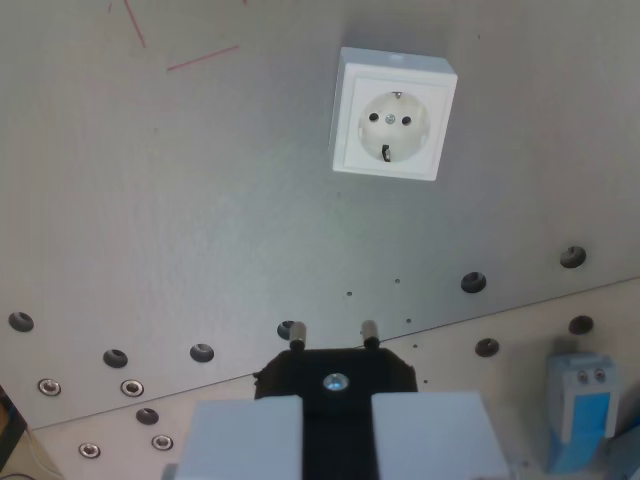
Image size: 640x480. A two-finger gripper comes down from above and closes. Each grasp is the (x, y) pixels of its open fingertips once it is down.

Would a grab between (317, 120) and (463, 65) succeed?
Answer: Yes

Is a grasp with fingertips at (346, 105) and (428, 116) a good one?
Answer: No

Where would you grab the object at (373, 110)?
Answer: [[317, 103], [455, 118]]

